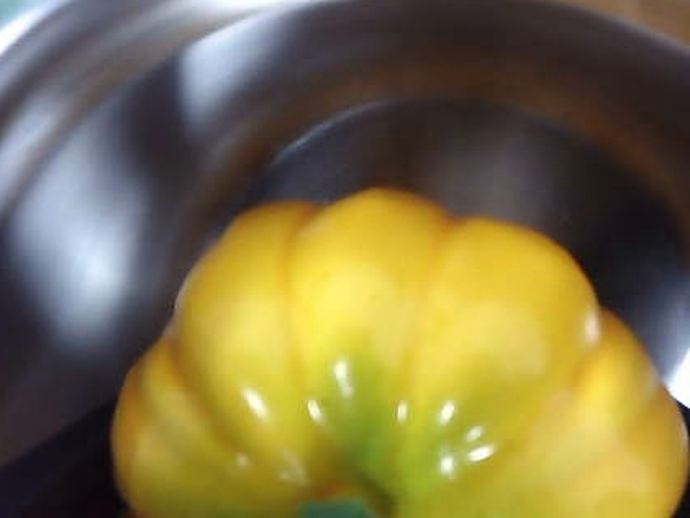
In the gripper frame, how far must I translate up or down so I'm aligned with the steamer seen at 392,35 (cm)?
up: 5.7 cm
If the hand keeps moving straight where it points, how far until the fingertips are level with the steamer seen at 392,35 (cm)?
2.4 cm
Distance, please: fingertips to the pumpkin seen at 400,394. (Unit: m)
0.045 m
